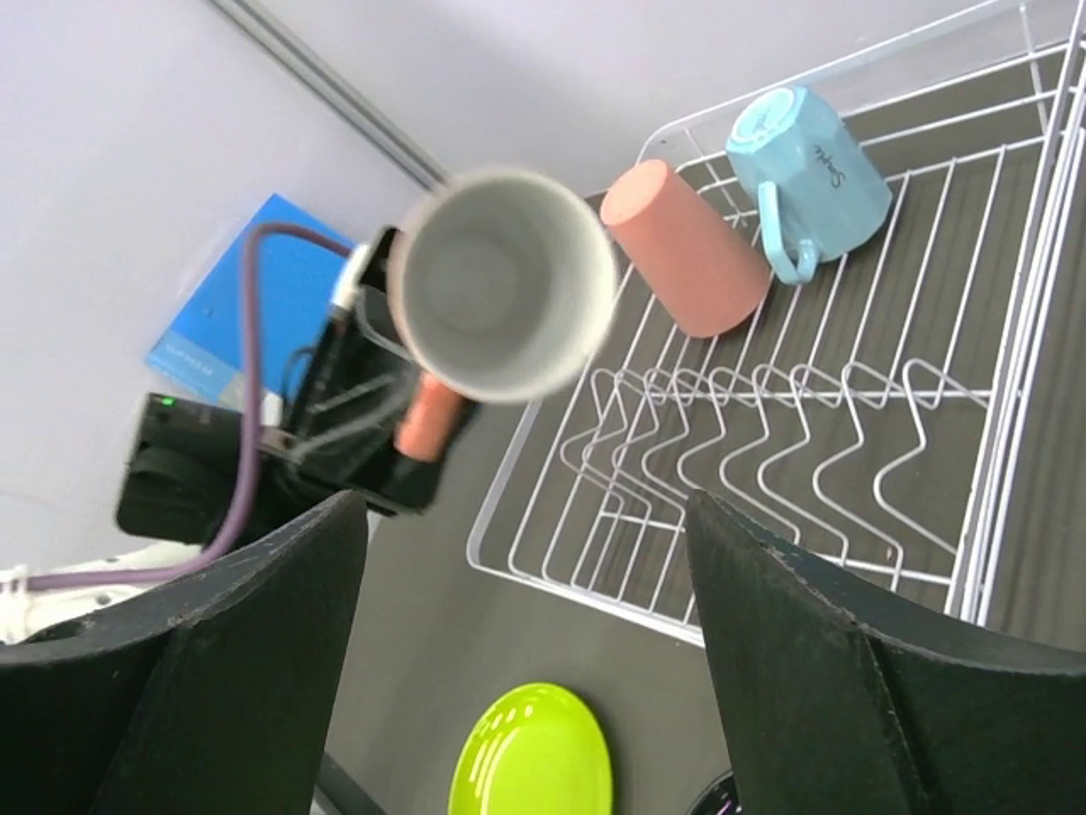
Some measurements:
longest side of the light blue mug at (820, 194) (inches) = 4.9
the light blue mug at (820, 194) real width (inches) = 3.0
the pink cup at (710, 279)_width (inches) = 2.8
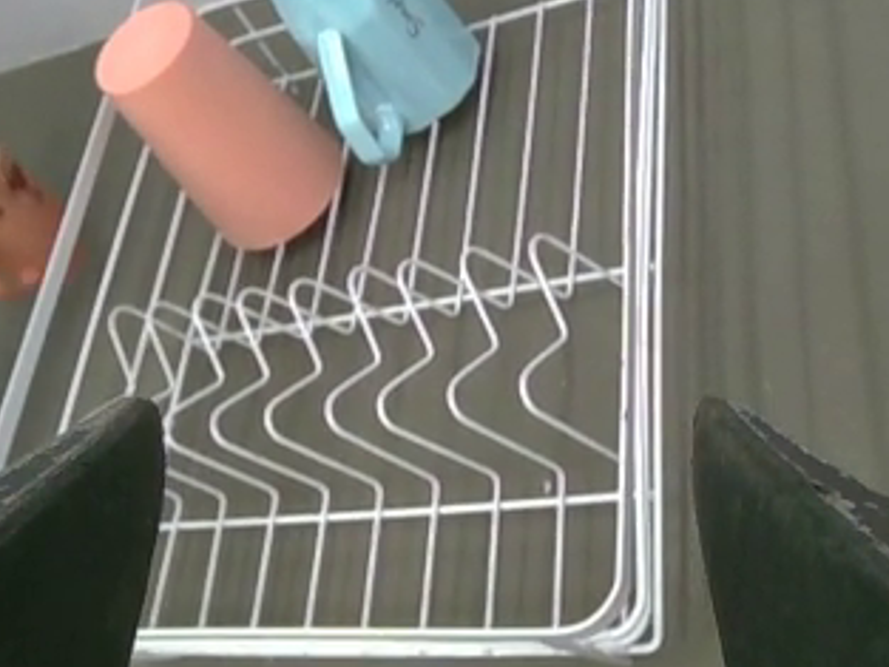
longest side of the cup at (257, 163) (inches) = 5.7
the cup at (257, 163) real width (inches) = 2.9
